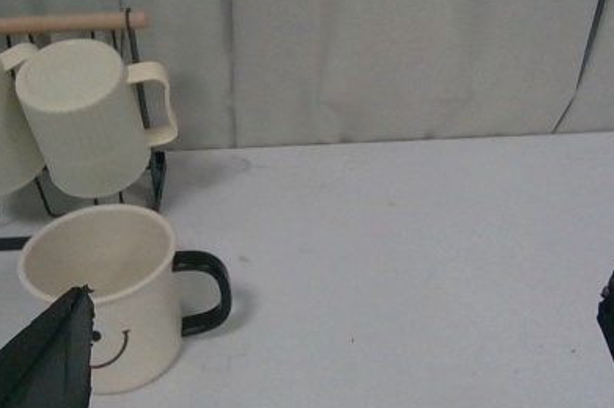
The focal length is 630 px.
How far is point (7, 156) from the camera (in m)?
0.460
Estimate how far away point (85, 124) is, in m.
0.426
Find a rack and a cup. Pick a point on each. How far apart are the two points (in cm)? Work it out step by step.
Rack: at (118, 24), depth ≈ 48.1 cm
Cup: at (115, 251), depth ≈ 42.8 cm
Gap across the image ≈ 16.7 cm
Depth gap = 48.1 - 42.8 = 5.3 cm
Straight-line distance = √(gap across the image² + depth gap²) = √(16.7² + 5.3²) = 17.5 cm
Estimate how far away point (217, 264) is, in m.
0.411
